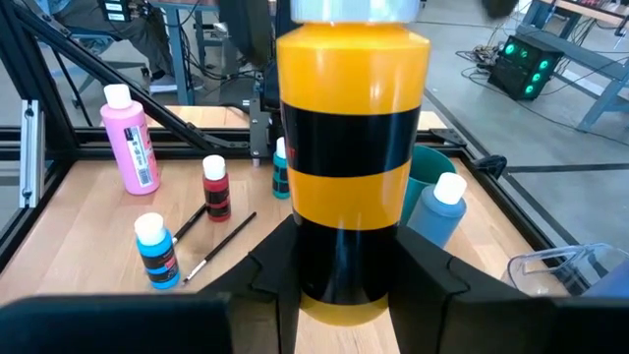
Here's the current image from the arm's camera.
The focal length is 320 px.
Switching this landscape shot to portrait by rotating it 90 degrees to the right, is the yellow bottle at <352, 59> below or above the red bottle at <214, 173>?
below
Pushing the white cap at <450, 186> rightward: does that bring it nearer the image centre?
no
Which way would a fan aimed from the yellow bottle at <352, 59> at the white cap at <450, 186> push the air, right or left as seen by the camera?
right
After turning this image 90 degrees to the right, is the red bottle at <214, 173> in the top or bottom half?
top
